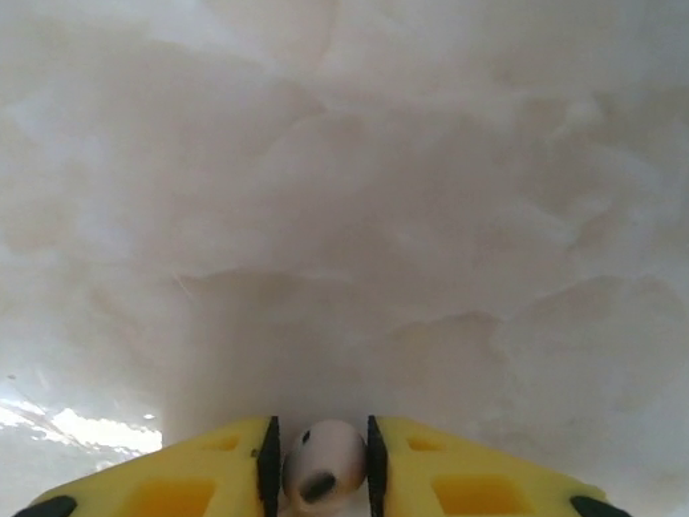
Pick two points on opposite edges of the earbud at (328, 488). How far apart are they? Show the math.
Real size ≈ 1.2 cm
Edge pixels: (283, 486), (355, 490)
Size in the image = √((355 − 283)² + (490 − 486)²) = 72 px
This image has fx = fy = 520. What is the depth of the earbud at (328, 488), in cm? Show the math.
Depth = focal length × real size ÷ size in the image = 520 × 1.2 ÷ 72 = 8.7 cm
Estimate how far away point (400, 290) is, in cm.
9.4
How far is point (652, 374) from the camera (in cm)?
9.8
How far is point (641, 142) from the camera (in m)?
0.092
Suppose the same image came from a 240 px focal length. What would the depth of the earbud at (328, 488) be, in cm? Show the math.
Depth = focal length × real size ÷ size in the image = 240 × 1.2 ÷ 72 = 4.0 cm
